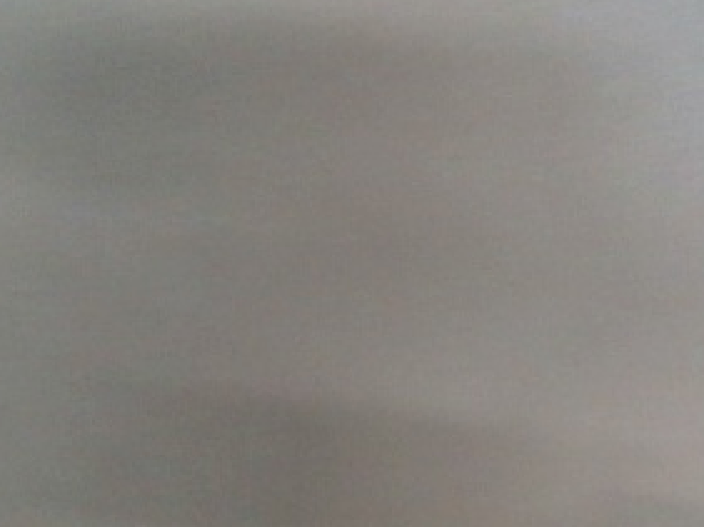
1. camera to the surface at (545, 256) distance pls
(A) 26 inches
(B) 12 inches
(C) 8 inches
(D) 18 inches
C
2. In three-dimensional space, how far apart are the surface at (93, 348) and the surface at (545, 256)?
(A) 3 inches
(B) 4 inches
B
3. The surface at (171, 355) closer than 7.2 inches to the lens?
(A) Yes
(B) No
B
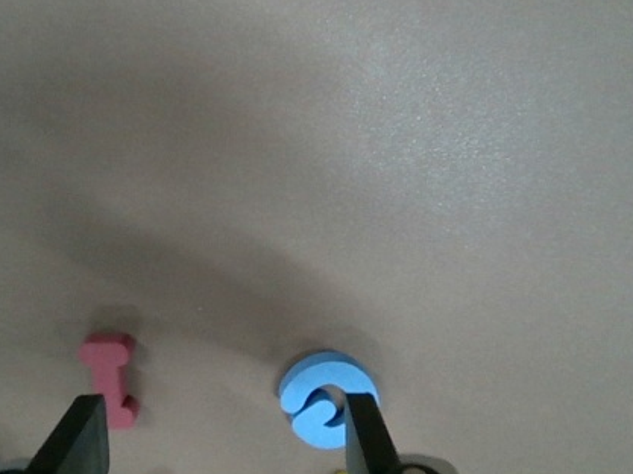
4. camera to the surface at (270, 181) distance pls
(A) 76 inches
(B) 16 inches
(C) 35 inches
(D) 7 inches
D
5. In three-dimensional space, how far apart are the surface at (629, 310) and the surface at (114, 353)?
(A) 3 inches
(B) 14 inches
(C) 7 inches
C
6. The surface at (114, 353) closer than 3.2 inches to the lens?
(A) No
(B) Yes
A
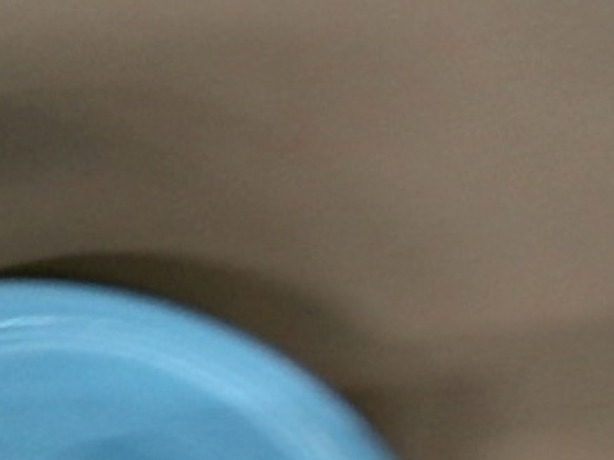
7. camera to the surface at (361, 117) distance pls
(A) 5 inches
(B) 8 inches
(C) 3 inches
B
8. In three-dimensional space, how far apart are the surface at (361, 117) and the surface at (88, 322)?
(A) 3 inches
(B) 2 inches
A
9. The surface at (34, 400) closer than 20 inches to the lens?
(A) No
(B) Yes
B
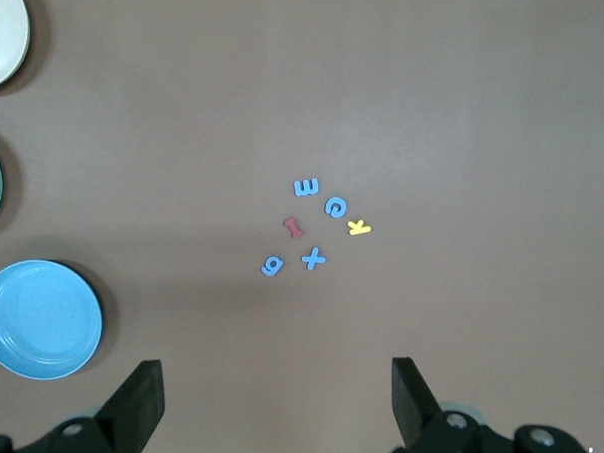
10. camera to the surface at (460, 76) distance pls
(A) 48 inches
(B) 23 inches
B
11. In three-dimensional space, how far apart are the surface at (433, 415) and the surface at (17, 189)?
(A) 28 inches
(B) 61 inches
A
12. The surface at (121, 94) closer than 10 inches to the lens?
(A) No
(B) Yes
A
